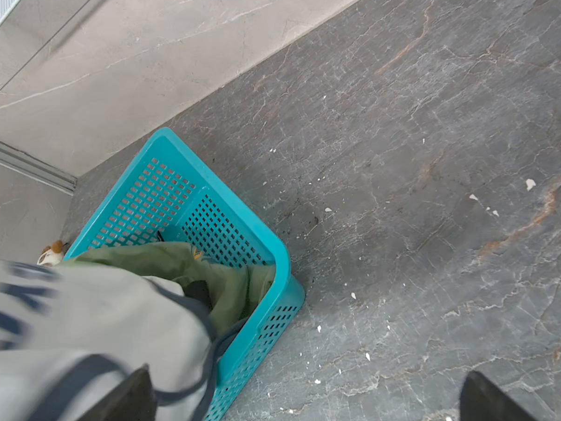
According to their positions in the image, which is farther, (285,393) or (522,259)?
(285,393)

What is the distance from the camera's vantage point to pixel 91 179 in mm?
829

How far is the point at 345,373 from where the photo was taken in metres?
0.302

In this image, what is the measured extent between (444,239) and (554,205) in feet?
0.306

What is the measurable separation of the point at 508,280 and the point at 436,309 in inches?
2.54

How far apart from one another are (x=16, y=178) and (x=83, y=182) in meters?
0.171

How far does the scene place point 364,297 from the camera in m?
0.318

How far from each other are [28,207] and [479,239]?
100.8 centimetres

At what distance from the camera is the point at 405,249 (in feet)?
1.022

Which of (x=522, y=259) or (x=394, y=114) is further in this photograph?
(x=394, y=114)

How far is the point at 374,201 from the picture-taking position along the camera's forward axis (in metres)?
0.352

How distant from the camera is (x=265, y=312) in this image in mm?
285

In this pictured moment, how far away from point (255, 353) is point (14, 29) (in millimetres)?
659

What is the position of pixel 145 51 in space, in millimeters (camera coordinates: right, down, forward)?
(-250, -280, 611)

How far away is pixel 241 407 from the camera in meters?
0.354

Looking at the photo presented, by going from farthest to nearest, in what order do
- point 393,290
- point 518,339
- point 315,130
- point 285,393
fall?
point 315,130 > point 285,393 > point 393,290 > point 518,339

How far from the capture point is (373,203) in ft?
1.153

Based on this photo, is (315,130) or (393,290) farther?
(315,130)

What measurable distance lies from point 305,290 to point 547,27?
1.239ft

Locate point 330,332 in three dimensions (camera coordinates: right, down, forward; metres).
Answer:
(0.054, 0.120, 0.325)

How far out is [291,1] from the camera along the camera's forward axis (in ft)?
1.729

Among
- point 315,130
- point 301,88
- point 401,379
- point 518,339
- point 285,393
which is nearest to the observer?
point 518,339

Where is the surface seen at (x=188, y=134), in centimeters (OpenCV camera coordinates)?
(-18.1, -14.2, 64.5)
